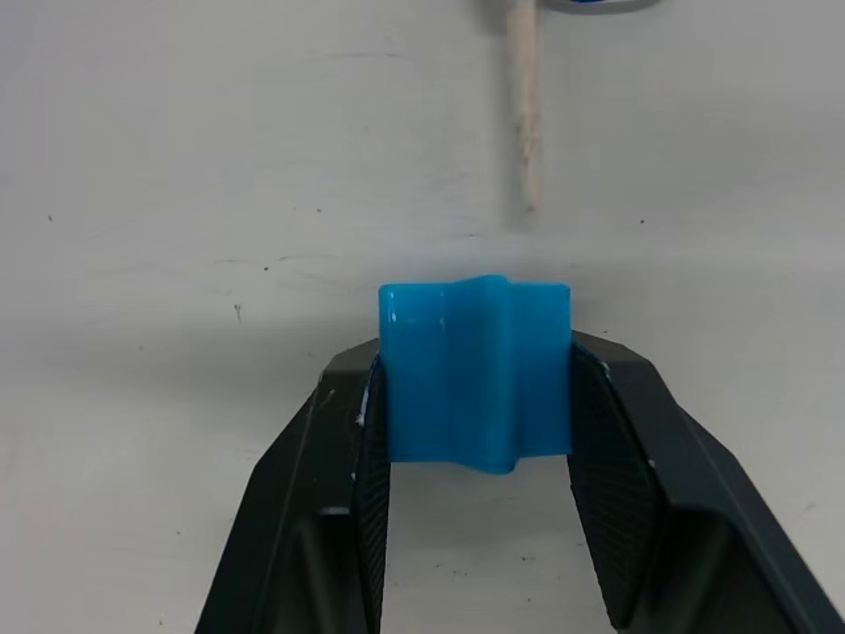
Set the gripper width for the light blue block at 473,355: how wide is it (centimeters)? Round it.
Maybe 3cm.
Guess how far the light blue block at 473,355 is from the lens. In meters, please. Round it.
Depth: 0.08m.
